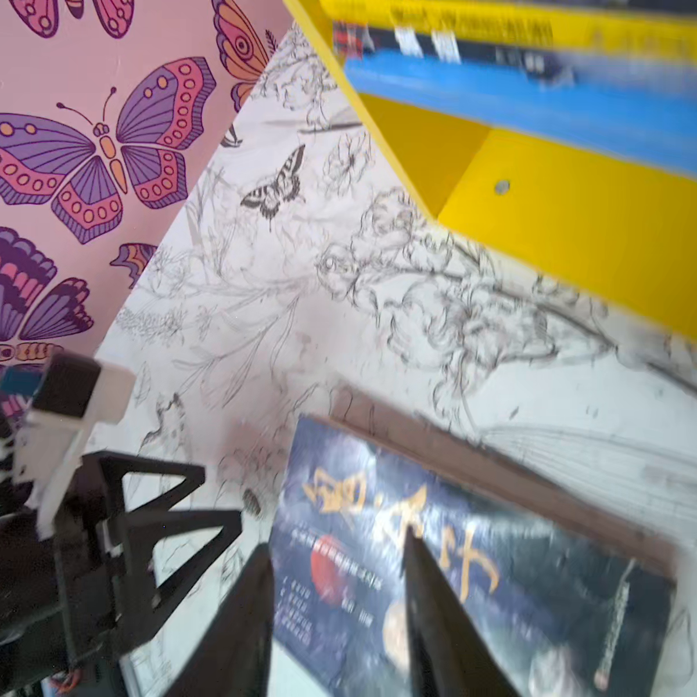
Relative to the yellow shelved book at (620, 37), is the camera's pointing error a leftward one?
(A) yes
(B) no
=> (A)
Suppose the lens faces north horizontally: is the yellow shelved book at (620, 37) more to the east or west of the image centre?
(A) east
(B) west
=> (A)
A gripper heading camera-right to come level with the dark book at (566, 603) halts here. Which error is this, stopped short or overshot?
(A) stopped short
(B) overshot
=> (A)
Would the dark book at (566, 603) need a longer hook than the yellow shelved book at (620, 37) to pull it in to the camera?
(A) no
(B) yes
=> (B)
